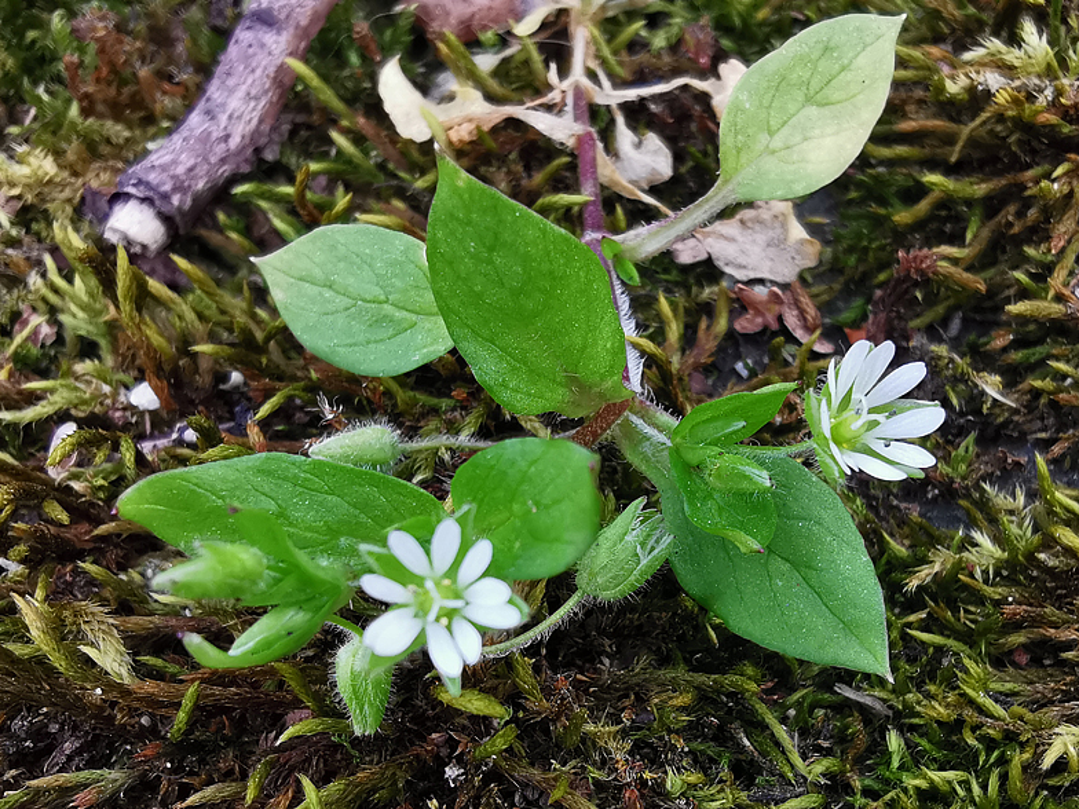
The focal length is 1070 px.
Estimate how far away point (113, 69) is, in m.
0.08
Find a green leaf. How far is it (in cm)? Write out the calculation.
Location: (280, 494)
Edges: (120, 500), (442, 511)
Size in pixels = √((442 - 120)² + (511 - 500)²) = 322 px
Real size ≈ 1.5 cm
Distance from the camera = focal length · real size / size in pixels = 1070 · 1.5 / 322 = 5.0 cm
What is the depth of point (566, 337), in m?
0.05
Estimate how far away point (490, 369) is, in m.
0.05
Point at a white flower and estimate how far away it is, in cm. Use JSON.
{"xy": [438, 600], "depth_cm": 4.6}
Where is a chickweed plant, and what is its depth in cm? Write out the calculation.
Location: (560, 368)
Edges: (158, 588), (891, 346)
Size in pixels = √((891 - 158)² + (588 - 346)²) = 772 px
Real size ≈ 3.7 cm
Distance from the camera = focal length · real size / size in pixels = 1070 · 3.7 / 772 = 5.1 cm
